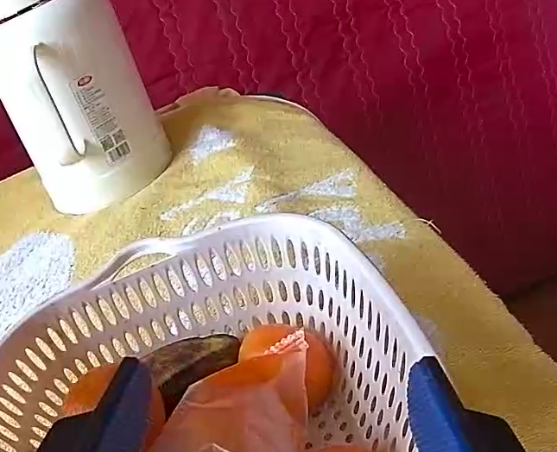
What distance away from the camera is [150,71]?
0.904m

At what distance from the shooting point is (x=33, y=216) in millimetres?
467

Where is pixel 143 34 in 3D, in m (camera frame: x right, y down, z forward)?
(-0.239, -0.343, 0.883)

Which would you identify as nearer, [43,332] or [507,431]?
[507,431]

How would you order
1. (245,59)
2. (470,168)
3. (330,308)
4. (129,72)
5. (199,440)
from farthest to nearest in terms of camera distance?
(470,168) > (245,59) > (129,72) > (330,308) > (199,440)

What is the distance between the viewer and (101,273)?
8.96 inches

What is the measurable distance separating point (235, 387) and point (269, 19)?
0.839m

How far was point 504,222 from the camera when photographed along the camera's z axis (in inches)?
42.10

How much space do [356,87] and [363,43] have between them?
84 millimetres

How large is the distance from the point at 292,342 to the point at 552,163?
1.047 meters

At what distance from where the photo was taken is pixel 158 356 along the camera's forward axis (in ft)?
0.725

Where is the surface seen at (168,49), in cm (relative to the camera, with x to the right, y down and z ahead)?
(-19.5, -31.6, 89.8)

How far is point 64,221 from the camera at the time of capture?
0.438 m

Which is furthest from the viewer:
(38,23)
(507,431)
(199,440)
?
(38,23)

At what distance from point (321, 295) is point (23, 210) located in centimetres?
37.6

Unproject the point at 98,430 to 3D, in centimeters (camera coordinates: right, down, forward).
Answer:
(-3.3, 3.8, 8.9)

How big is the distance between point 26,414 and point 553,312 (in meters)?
1.124

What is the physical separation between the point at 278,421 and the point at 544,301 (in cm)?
110.4

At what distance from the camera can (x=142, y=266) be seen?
242 millimetres

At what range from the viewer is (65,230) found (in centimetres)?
41.6

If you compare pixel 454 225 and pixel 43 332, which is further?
pixel 454 225

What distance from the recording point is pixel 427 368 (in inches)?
4.39

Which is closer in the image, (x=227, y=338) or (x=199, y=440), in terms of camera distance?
(x=199, y=440)
